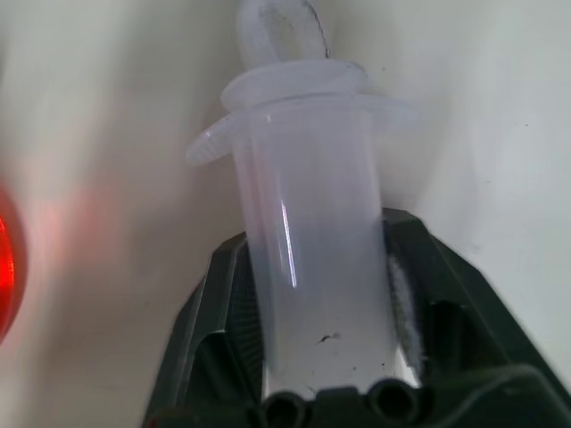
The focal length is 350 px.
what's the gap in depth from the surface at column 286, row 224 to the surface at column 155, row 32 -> 2.6 cm
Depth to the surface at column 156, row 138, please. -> 10.3 cm
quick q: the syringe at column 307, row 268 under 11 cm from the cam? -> yes
